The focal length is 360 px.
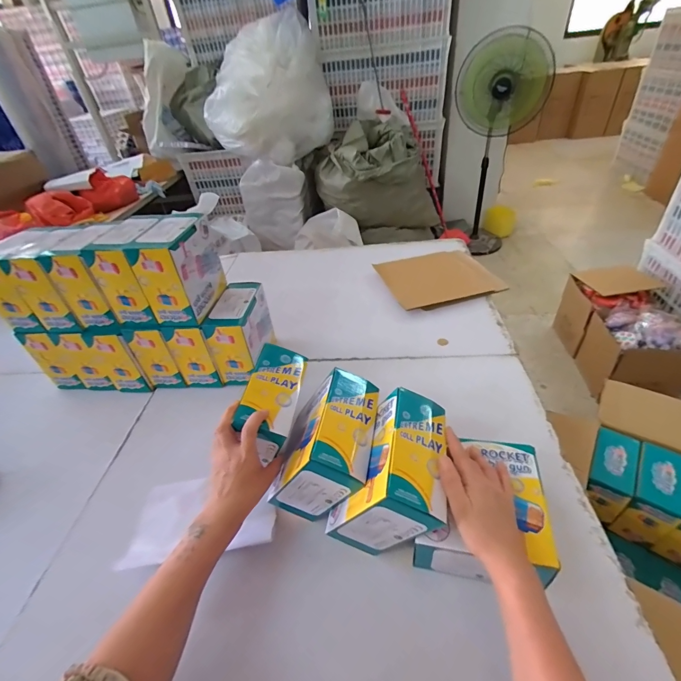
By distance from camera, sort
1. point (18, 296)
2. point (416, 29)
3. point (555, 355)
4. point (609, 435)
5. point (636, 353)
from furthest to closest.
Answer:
1. point (416, 29)
2. point (555, 355)
3. point (636, 353)
4. point (609, 435)
5. point (18, 296)

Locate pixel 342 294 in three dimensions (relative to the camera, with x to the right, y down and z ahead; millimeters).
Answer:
(6, -130, 1001)

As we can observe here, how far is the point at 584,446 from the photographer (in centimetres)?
83.6

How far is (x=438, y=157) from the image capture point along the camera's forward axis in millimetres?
2561

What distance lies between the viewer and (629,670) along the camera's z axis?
0.389 metres

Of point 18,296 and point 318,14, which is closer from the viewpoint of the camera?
point 18,296

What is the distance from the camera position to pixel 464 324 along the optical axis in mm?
886

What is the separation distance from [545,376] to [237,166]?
7.550 feet

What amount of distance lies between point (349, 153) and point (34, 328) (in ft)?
5.795

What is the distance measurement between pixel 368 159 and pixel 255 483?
196.6 cm

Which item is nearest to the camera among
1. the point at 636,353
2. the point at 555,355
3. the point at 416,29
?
the point at 636,353

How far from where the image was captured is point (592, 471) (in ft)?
2.597

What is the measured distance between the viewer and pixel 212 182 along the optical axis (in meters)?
2.576

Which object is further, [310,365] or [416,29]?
[416,29]

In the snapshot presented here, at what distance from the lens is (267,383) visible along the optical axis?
1.777ft

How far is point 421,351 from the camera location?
35.98 inches

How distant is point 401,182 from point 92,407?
191.2 cm

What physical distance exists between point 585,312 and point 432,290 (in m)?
1.074

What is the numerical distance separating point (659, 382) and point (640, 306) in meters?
0.319

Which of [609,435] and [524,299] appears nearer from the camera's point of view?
[609,435]

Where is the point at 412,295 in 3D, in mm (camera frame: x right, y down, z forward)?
(223, -139, 1101)

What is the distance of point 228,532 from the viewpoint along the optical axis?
44.5 cm

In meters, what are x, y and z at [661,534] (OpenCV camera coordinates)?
(0.697, 0.422, 0.770)
